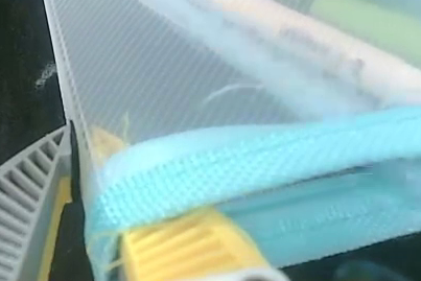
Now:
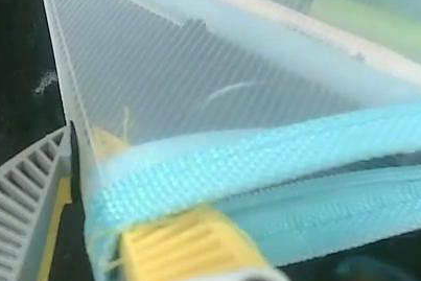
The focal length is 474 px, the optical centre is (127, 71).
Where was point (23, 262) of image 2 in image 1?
on the gripper
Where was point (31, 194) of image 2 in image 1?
on the gripper
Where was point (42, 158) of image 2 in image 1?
on the gripper
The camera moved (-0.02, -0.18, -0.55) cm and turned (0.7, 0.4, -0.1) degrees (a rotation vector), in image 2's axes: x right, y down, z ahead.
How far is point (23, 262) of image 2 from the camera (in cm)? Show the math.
In image 1: it moves with the camera, so can't triangulate
Depth by eye ≈ 8.5 cm
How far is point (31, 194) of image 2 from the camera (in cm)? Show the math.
In image 1: it moves with the camera, so can't triangulate
Depth by eye ≈ 10.3 cm
